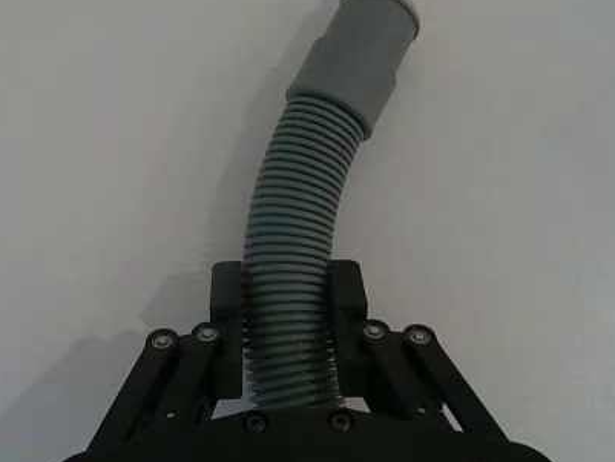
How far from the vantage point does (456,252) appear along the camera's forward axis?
16.1 centimetres

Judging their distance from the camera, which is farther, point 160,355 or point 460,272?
point 460,272

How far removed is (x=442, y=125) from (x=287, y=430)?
0.321ft

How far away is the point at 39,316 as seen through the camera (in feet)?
0.48

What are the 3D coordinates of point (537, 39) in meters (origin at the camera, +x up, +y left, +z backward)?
(0.055, -0.065, -0.175)

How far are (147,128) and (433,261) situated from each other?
0.271 ft

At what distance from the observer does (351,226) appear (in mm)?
159

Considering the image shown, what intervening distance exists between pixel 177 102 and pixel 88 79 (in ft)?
0.08

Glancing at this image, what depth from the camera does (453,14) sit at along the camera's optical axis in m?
0.17

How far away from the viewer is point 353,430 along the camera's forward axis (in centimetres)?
10.1

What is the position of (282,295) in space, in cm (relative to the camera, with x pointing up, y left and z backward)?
(-1.6, 0.6, -15.0)

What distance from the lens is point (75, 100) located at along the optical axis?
0.508 feet

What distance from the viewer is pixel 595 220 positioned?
16.9cm

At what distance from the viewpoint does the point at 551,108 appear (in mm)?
172

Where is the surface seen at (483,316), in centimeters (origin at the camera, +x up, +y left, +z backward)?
(-2.2, -4.5, -16.0)

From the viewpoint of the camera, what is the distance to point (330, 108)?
15.8 centimetres

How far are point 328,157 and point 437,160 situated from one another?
3.0 cm

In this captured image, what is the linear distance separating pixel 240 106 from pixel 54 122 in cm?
4.9

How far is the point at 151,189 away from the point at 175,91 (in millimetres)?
28

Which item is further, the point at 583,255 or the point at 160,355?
the point at 583,255
